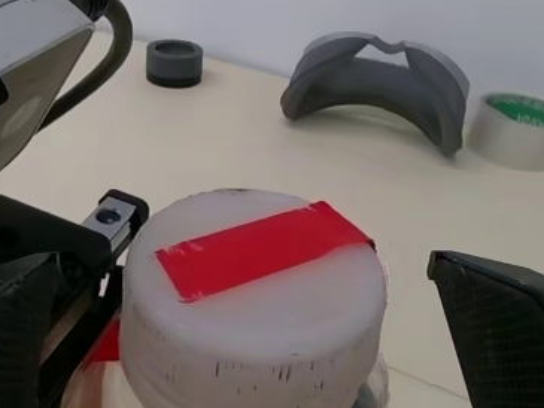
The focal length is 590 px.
Of the surface at x=543, y=106 and the surface at x=213, y=389, which lies nearer to the camera? Tell me briefly. Pretty sure it's the surface at x=213, y=389.
Find how much deeper the surface at x=294, y=82 is than the cap near x=254, y=308 in this image. Tell me briefly. The gap is 0.492 m.
what is the distance from camera to the surface at x=27, y=127 minus the distance to the surface at x=239, y=328
Tell me briefly. Around 0.024 m, I think.
Compute the depth of the surface at x=24, y=8 in camera coordinates. Tell me briefly. Maybe 0.091 m.
Depth estimate for the surface at x=2, y=212, please. Tell me briefly. 0.140 m, roughly.
How far do you reckon the cap near x=254, y=308 is from the surface at x=239, y=328? Tell me briefly. They're about 0.005 m apart.
